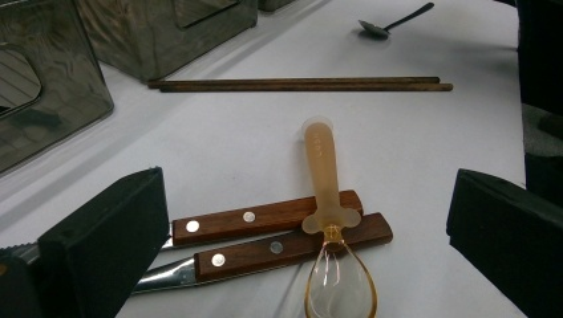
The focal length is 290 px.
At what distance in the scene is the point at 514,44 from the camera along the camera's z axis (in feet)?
1.15

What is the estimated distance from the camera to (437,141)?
0.21 m

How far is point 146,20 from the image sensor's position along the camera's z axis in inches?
7.48

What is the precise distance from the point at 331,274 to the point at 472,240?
2.44 inches

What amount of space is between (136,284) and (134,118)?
15.2 centimetres

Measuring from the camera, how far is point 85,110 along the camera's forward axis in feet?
0.58

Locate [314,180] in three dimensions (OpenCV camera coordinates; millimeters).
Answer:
(17, 12, 155)

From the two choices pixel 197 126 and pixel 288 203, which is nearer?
pixel 288 203

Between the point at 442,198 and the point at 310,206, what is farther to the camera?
the point at 442,198

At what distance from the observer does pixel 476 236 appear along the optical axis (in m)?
0.07

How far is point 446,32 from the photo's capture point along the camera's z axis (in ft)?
1.15

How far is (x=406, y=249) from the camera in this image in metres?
0.15

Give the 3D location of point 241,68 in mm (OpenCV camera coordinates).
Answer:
(-35, -79, 249)

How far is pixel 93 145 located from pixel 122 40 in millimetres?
79

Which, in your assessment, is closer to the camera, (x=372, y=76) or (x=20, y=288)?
(x=20, y=288)

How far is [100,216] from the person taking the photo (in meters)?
0.06

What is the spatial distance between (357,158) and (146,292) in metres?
0.14

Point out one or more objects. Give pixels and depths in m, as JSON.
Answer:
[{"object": "translucent amber spoon", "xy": [331, 219], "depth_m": 0.135}, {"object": "small dark spoon", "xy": [376, 29], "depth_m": 0.310}]
